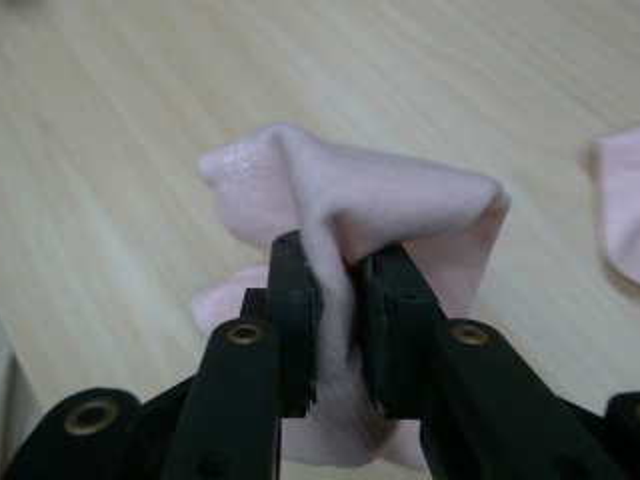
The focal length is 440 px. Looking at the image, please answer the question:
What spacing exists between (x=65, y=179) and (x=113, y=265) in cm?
5.8

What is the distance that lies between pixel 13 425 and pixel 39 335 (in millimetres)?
60

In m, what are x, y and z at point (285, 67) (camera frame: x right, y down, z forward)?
(-0.019, -0.094, 0.234)

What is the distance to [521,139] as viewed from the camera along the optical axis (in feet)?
0.703

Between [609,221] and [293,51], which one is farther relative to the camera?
[293,51]

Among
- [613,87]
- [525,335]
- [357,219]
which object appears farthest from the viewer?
[613,87]

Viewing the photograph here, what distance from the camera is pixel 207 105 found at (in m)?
0.231

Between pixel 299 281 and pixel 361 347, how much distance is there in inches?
0.86

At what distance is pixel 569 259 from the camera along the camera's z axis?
197 millimetres

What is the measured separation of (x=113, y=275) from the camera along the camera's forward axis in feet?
0.681

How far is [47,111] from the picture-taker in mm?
238

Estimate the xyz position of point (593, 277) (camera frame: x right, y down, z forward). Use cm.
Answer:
(11.8, 1.6, 19.4)

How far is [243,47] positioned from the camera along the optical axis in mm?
240

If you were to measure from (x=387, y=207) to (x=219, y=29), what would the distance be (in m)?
0.204

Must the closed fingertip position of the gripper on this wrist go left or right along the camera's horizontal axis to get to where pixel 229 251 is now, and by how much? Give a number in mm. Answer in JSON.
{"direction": "left", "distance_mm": 46}

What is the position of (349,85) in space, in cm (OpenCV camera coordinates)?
(1.5, -8.1, 22.9)

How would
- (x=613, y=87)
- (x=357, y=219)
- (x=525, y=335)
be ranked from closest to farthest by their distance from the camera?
(x=357, y=219) → (x=525, y=335) → (x=613, y=87)

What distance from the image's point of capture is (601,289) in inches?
7.58

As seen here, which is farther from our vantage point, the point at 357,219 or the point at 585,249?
the point at 585,249

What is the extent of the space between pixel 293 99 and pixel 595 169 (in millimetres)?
149

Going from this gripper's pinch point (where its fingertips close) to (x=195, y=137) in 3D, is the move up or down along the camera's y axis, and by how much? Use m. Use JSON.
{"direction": "up", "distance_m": 0.061}

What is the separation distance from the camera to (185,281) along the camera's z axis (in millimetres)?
204

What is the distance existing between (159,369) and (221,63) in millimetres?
164

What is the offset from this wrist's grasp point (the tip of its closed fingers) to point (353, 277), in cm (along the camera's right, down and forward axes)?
(0.5, 0.2, -1.5)

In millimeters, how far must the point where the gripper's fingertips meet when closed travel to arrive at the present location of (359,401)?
36

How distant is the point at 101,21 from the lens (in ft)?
0.832

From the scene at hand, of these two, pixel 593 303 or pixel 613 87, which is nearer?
pixel 593 303
